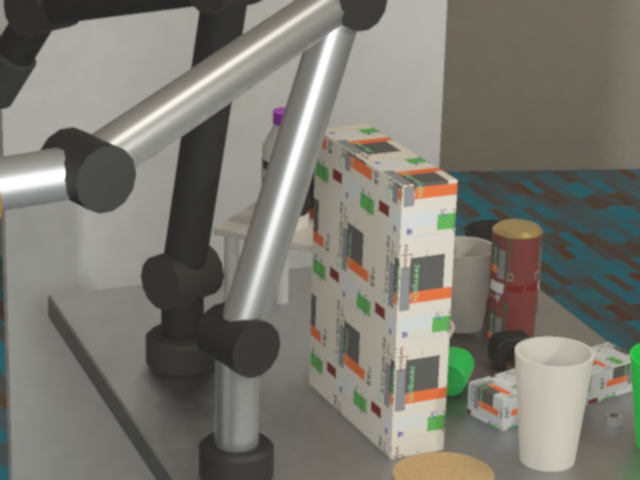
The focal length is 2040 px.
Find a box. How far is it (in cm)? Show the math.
Location: (382, 288)
Opposite edges: (372, 441), (388, 137)
Apparent size = √((388 − 372)² + (441 − 137)²) = 304 px
Physical size ≈ 29.3 cm
Depth = focal length × physical size / apparent size = 2040 × 29.3 / 304 = 196.6 cm
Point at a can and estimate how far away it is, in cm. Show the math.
Location: (514, 277)
Opposite edges: (511, 329), (518, 219)
Apparent size = √((518 − 511)² + (329 − 219)²) = 110 px
Physical size ≈ 11.9 cm
Depth = focal length × physical size / apparent size = 2040 × 11.9 / 110 = 220.7 cm
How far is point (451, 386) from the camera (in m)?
2.069
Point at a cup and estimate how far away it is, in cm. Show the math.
Location: (551, 399)
Opposite edges: (555, 337), (555, 471)
Apparent size = 471 − 337 = 134 px
Physical size ≈ 12.7 cm
Depth = focal length × physical size / apparent size = 2040 × 12.7 / 134 = 193.3 cm
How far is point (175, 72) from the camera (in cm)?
246.0
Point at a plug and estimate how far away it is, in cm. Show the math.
Location: (505, 348)
Opposite edges: (496, 365), (514, 330)
Apparent size = √((514 − 496)² + (365 − 330)²) = 39 px
Physical size ≈ 4.2 cm
Depth = focal length × physical size / apparent size = 2040 × 4.2 / 39 = 219.7 cm
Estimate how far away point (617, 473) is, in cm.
191.7
